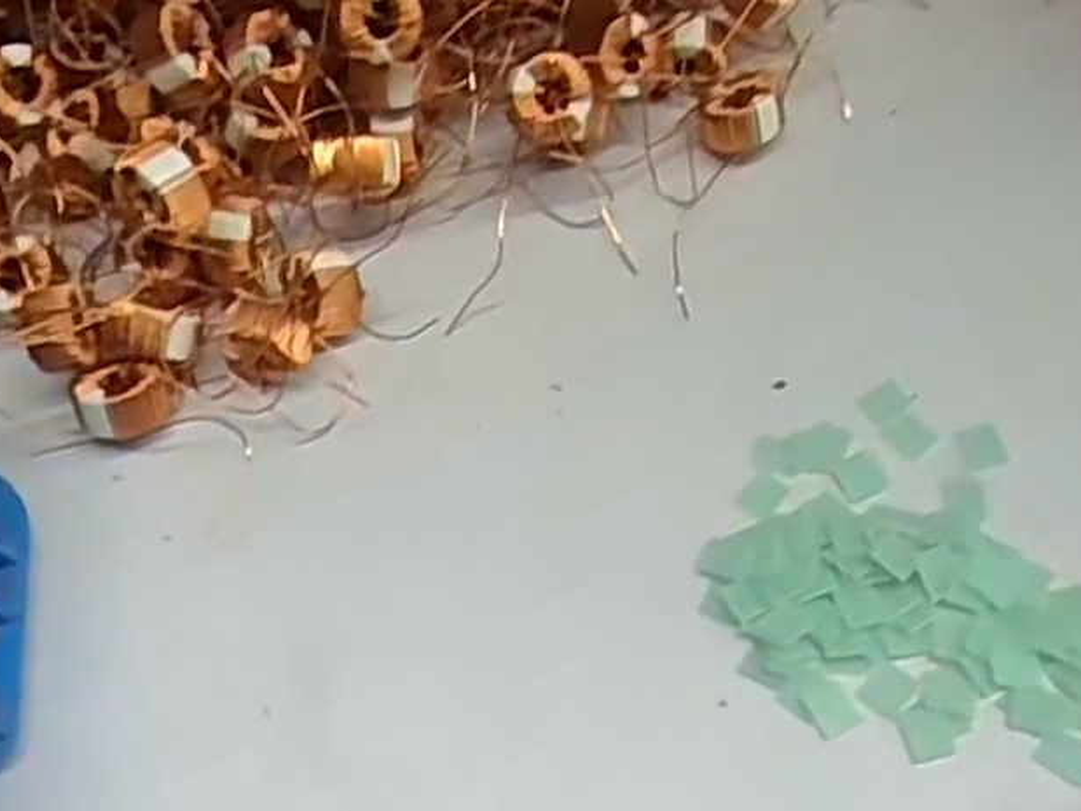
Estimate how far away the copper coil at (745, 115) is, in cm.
37.2
